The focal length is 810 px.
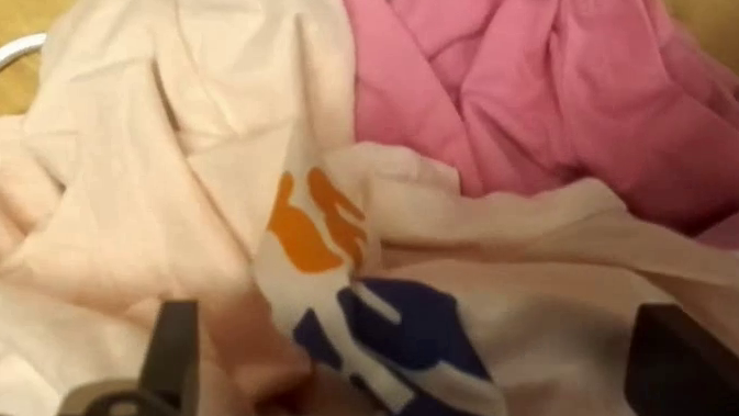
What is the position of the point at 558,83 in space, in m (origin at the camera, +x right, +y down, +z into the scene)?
(0.053, -0.035, 0.238)

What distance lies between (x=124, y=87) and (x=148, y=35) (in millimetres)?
18

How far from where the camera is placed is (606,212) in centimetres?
20.6

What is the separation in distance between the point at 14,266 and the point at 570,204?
15.9 centimetres

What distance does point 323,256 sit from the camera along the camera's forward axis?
15.4cm

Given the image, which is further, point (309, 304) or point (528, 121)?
point (528, 121)

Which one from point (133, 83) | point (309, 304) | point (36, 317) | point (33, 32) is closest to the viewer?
point (309, 304)

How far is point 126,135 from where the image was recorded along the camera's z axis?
0.219 metres

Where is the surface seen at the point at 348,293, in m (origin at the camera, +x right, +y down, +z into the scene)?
(-0.004, 0.016, 0.149)

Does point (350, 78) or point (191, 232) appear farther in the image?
point (350, 78)

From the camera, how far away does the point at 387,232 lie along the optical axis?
210mm

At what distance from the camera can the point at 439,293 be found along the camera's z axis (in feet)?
0.500

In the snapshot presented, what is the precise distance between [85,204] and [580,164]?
0.142 meters

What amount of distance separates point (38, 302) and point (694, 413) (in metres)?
0.156

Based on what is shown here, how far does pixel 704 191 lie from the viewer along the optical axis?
228 mm

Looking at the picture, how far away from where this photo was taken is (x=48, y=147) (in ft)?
0.778

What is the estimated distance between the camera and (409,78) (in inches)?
9.32

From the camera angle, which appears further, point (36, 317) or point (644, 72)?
point (644, 72)

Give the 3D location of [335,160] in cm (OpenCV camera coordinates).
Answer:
(-1.0, -1.3, 22.4)

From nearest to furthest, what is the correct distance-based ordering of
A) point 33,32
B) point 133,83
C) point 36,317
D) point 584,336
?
point 584,336
point 36,317
point 133,83
point 33,32

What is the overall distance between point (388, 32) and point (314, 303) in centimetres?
11.1

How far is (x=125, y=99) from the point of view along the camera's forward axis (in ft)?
0.728

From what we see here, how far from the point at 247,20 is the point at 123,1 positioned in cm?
4.2
